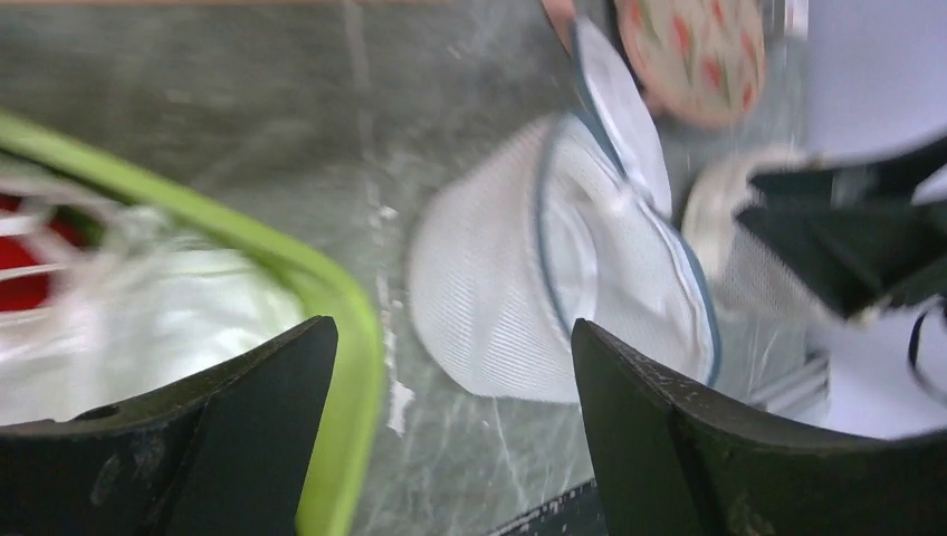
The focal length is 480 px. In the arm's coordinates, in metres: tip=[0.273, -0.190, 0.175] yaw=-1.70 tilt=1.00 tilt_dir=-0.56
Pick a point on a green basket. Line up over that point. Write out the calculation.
Green basket: pixel (333, 296)
Going straight down, the gripper lands at: (355, 304)
Error right in the image ~ -0.009 m
Error up in the image ~ 0.004 m
Image right, in the arm's axes = (cos(yaw), sin(yaw)) = (cos(-1.70), sin(-1.70)) = (-0.129, -0.992)
Image up, in the arm's axes = (-sin(yaw), cos(yaw)) = (0.992, -0.129)
Move = error right * image right + error up * image up = -0.009 * (-0.129, -0.992) + 0.004 * (0.992, -0.129) = (0.005, 0.008) m
Target = tip + move = (0.273, -0.190) + (0.005, 0.008) = (0.278, -0.182) m
Length of the move = sqrt(0.005**2 + 0.008**2) = 0.009 m
Lined up before moving (within 0.02 m)? 0.009 < 0.02, so yes
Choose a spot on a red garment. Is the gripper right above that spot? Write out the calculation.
Red garment: pixel (25, 290)
Going straight down, the gripper lands at: (355, 304)
Error right in the image ~ -0.117 m
Error up in the image ~ 0.008 m
Image right, in the arm's axes = (cos(yaw), sin(yaw)) = (cos(-1.70), sin(-1.70)) = (-0.129, -0.992)
Image up, in the arm's axes = (-sin(yaw), cos(yaw)) = (0.992, -0.129)
Move = error right * image right + error up * image up = -0.117 * (-0.129, -0.992) + 0.008 * (0.992, -0.129) = (0.023, 0.115) m
Target = tip + move = (0.273, -0.190) + (0.023, 0.115) = (0.296, -0.075) m
Length of the move = sqrt(0.023**2 + 0.115**2) = 0.117 m
Lined up (within 0.02 m)? 0.117 >= 0.02, so no
